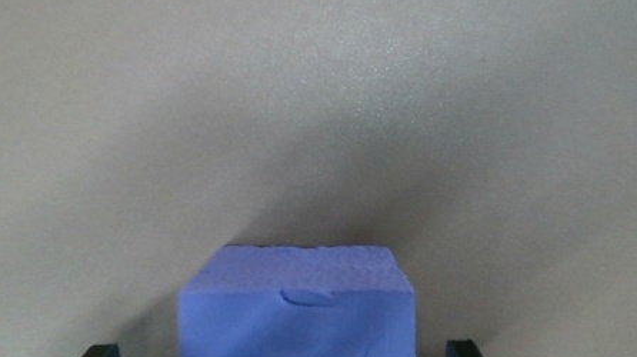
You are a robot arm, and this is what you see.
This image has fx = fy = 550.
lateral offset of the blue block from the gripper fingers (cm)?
0.5 centimeters right
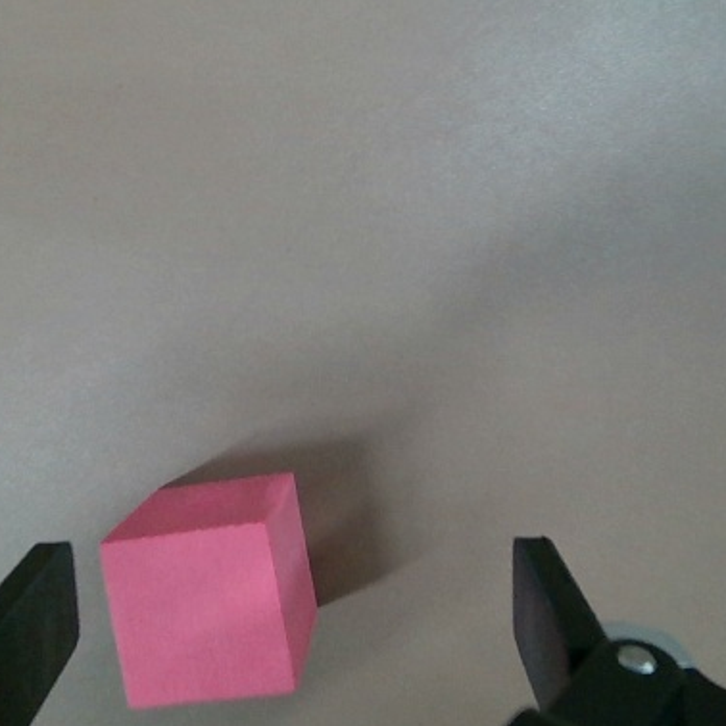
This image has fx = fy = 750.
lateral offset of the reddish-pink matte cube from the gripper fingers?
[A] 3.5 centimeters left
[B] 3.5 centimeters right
A
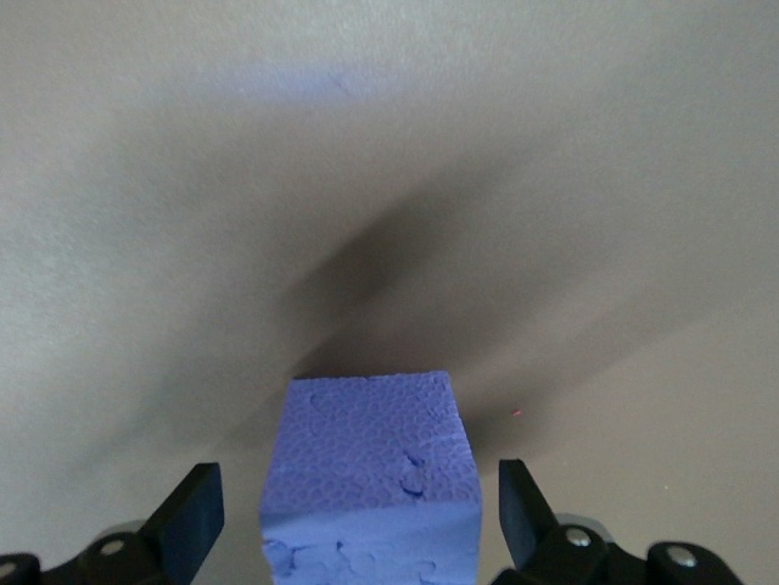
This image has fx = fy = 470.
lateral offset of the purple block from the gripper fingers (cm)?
0.5 centimeters right
